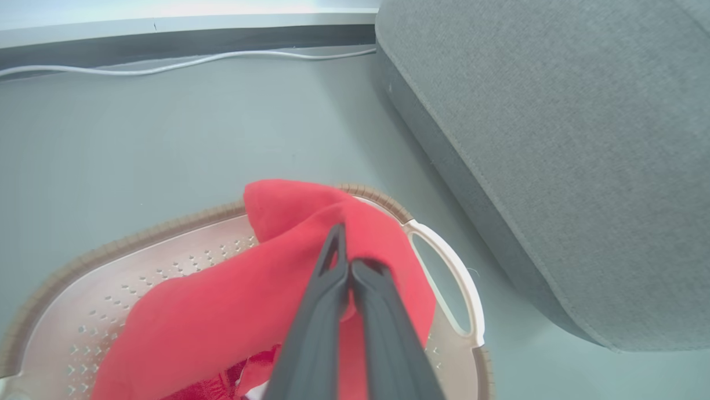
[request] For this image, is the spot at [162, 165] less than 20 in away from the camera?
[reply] Yes
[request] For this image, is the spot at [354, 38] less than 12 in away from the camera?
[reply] No
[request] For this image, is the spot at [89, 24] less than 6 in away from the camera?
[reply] No
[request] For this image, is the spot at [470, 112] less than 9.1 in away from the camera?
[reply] No
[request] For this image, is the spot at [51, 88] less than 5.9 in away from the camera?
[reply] No
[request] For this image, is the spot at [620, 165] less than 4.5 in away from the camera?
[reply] No
